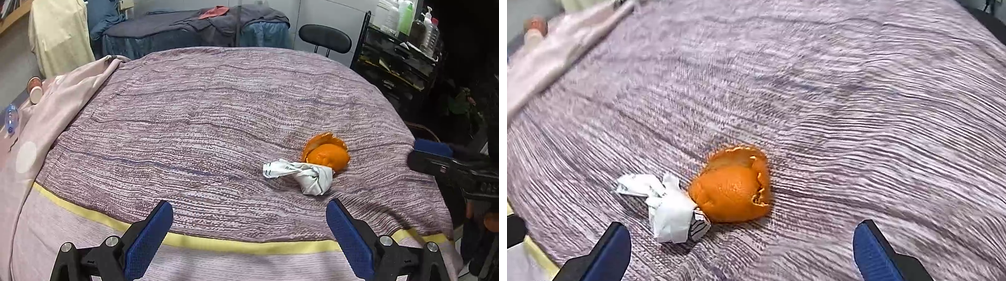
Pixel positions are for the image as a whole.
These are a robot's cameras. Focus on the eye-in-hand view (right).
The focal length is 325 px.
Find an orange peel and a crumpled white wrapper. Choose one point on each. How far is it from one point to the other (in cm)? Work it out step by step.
Orange peel: at (735, 190), depth: about 21.4 cm
Crumpled white wrapper: at (666, 204), depth: about 21.5 cm
Offset across the image: about 4.8 cm
Depth offset = 21.5 - 21.4 = 0.1 cm
Distance = sqrt(offset across the image^2 + depth offset^2) = sqrt(4.8^2 + 0.1^2) = 4.8 cm
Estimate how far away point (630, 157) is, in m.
0.28
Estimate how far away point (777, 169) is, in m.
0.23
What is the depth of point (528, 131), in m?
0.41
